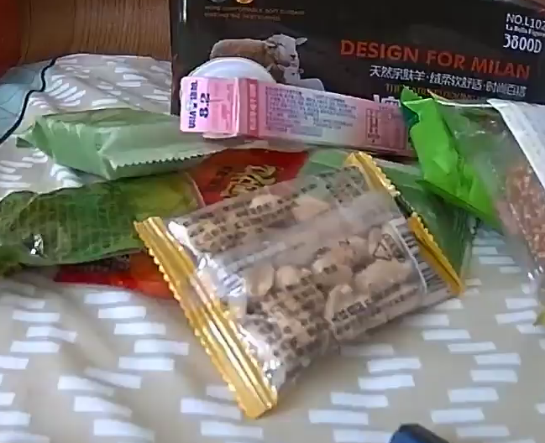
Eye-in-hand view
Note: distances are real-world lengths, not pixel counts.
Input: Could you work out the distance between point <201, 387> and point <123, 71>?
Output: Around 26.9 centimeters.
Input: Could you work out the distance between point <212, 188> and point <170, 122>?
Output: Around 3.2 centimeters.
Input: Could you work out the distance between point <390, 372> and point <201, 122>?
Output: Around 11.0 centimeters.
